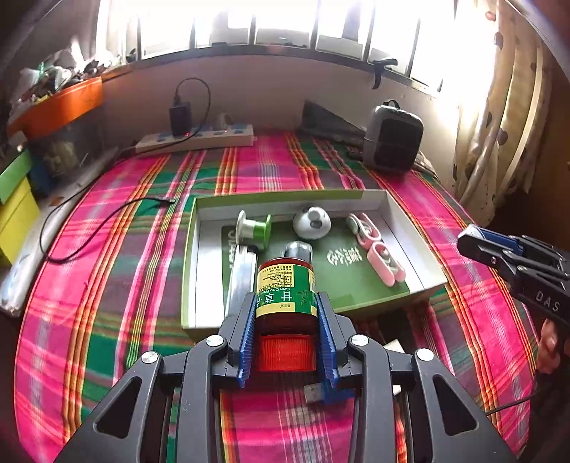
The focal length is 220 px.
The depth of pixel column 379, row 150 exceeds that of pixel column 463, row 254 by 21cm.
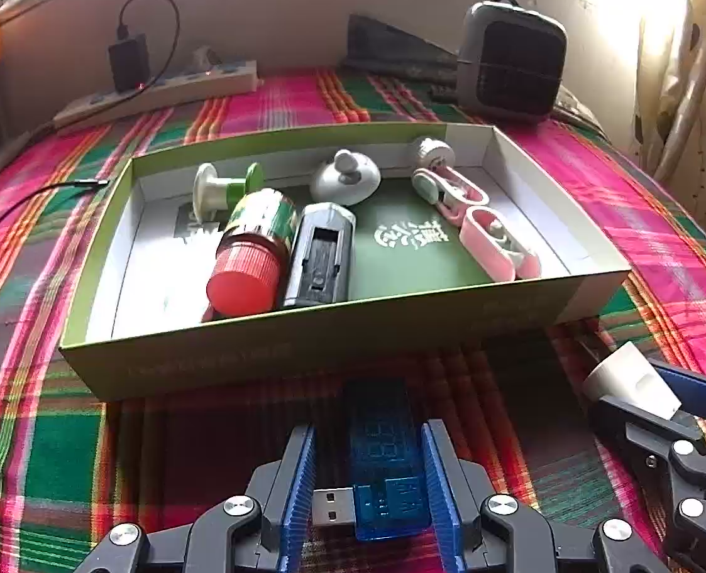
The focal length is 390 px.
The depth of pixel column 254, row 101 exceeds that of pixel column 431, row 281 by 19cm.
